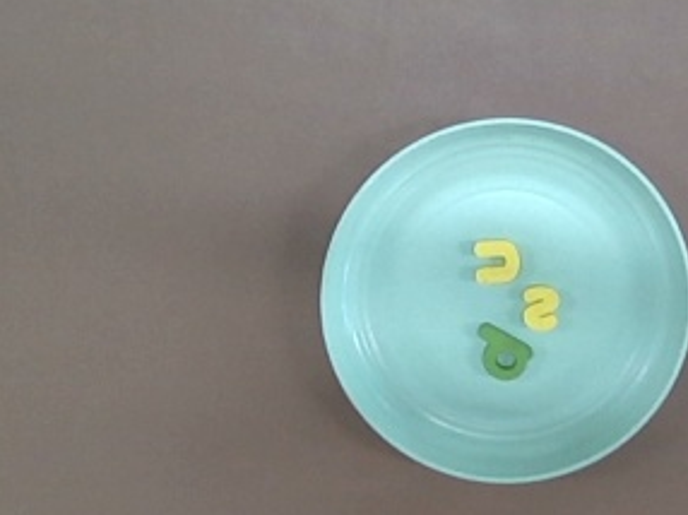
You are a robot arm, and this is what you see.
**Question:** What's the depth of the spot at pixel (x=147, y=415) in this frame?
(A) 2.581 metres
(B) 1.195 metres
(C) 0.553 metres
(D) 0.256 metres
**Answer:** C

**Question:** Tell me the distance between the spot at pixel (x=157, y=369) and the spot at pixel (x=636, y=107).
(A) 0.177 metres
(B) 0.304 metres
**Answer:** B

**Question:** Give the 3D distance separating the spot at pixel (x=147, y=415) and the spot at pixel (x=455, y=51).
(A) 0.268 metres
(B) 0.505 metres
(C) 0.142 metres
(D) 0.951 metres
**Answer:** A

**Question:** Find the real distance, not the image one, between the spot at pixel (x=429, y=152) and the spot at pixel (x=424, y=285).
(A) 0.073 metres
(B) 0.129 metres
(C) 0.227 metres
(D) 0.042 metres
**Answer:** A

